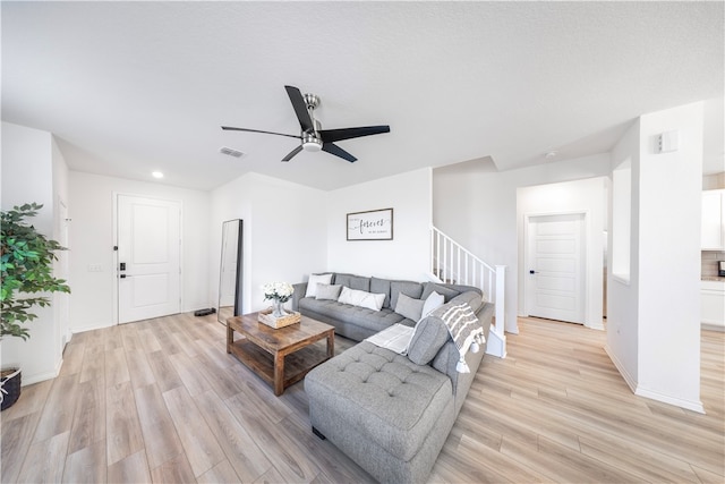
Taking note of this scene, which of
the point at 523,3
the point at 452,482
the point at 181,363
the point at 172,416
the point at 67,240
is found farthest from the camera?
the point at 67,240

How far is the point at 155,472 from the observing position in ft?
4.61

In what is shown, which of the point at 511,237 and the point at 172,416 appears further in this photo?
the point at 511,237

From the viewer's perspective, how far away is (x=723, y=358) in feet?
8.68

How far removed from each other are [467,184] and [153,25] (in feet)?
13.6

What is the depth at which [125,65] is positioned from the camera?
148 cm

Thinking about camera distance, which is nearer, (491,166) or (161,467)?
(161,467)

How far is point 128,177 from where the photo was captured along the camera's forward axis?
3.85 m

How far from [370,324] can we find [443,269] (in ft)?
5.07

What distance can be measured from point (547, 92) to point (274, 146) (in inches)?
102

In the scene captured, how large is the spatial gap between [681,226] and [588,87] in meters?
1.45

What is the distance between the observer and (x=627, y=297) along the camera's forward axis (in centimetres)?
235

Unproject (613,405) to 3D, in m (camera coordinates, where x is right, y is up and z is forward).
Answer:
(2.11, -1.37, 1.96)

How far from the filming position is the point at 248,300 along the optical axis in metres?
3.72

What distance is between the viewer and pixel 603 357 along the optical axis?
8.98 feet

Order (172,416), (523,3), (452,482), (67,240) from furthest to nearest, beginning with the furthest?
(67,240) > (172,416) > (452,482) > (523,3)

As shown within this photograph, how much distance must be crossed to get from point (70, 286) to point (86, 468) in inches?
138

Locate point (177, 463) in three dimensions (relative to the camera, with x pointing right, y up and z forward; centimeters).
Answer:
(-116, -139, 146)

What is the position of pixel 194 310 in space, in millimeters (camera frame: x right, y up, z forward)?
(-3352, -1354, 4641)

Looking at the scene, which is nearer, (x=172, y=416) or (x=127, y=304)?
(x=172, y=416)

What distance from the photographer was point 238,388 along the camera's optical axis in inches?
87.2

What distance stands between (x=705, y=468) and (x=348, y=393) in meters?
2.22

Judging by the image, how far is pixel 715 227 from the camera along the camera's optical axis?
3525 mm
